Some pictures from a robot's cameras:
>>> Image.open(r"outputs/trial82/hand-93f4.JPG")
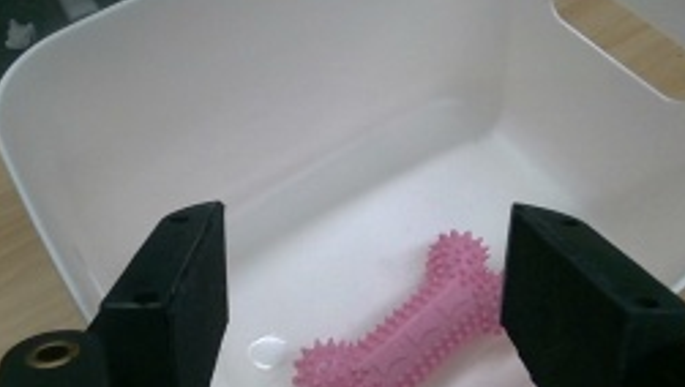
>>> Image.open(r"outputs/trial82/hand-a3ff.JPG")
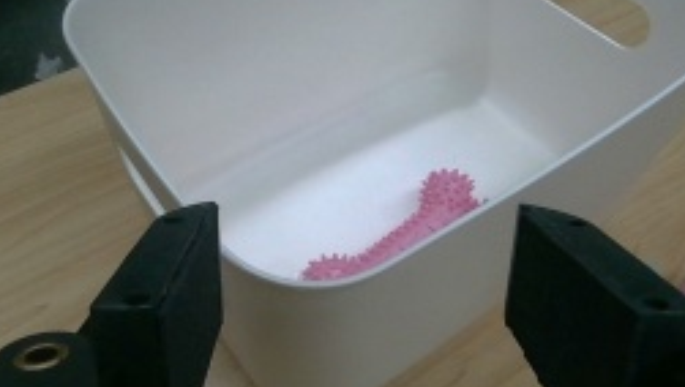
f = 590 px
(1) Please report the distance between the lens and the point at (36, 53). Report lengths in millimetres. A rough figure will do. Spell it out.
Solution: one thousand four hundred five millimetres
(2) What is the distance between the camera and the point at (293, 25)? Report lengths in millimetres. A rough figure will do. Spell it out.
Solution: three hundred thirty millimetres
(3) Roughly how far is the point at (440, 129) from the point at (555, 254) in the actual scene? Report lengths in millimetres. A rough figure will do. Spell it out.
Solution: three hundred fourteen millimetres
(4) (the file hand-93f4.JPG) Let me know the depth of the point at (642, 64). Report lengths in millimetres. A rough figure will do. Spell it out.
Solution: four hundred nineteen millimetres
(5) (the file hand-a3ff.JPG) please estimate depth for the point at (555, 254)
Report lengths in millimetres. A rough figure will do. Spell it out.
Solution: ninety millimetres
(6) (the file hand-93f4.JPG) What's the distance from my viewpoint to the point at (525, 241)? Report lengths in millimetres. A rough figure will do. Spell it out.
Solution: ninety-seven millimetres
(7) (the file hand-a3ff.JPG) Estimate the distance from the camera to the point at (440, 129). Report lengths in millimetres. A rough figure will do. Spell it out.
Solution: three hundred ninety-eight millimetres
